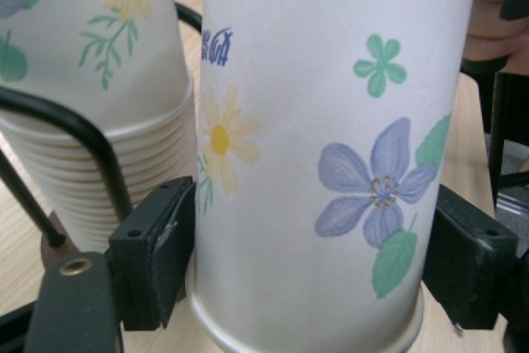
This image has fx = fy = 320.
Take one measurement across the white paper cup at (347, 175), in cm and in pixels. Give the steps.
True size: about 4.4 cm
Edge pixels: (200, 166), (437, 181)
Size in the image = sqrt((437 - 200)^2 + (181 - 166)^2) = 237 px
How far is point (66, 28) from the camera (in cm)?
8.1
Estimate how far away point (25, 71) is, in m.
0.086
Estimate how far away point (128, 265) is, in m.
0.064
